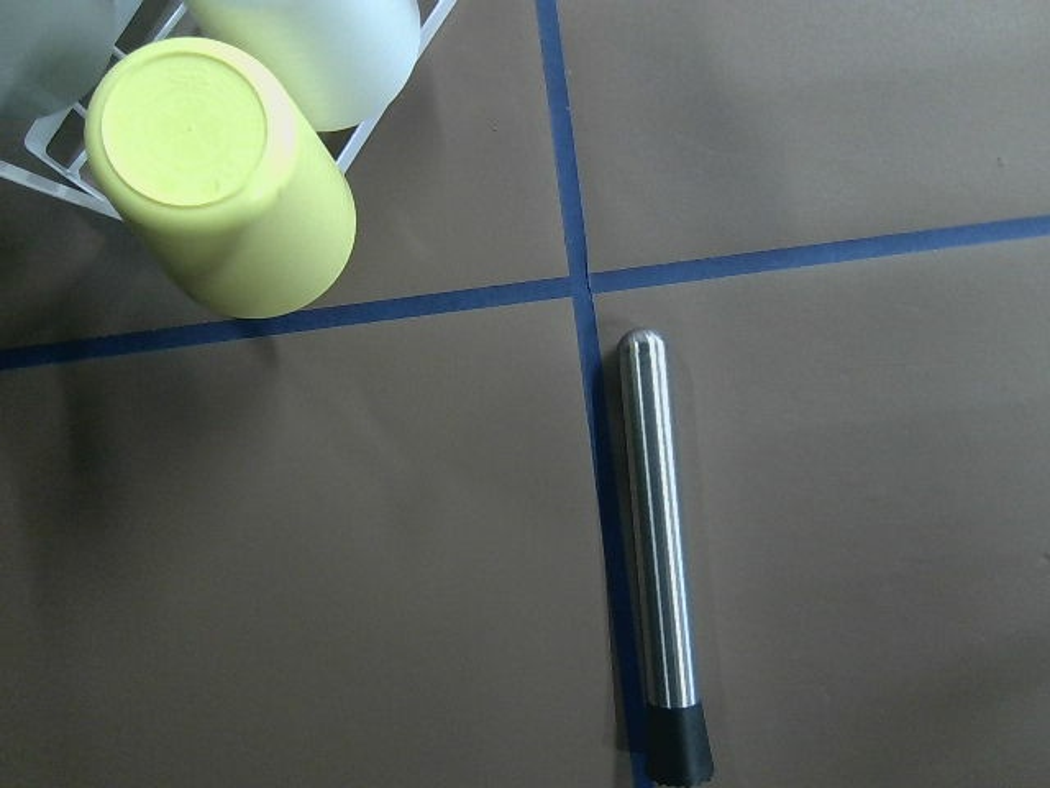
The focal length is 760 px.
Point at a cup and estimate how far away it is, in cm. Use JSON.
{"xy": [205, 156], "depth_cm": 20.9}
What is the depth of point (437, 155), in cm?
36.2
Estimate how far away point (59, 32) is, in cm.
27.7
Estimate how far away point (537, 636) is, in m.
0.37
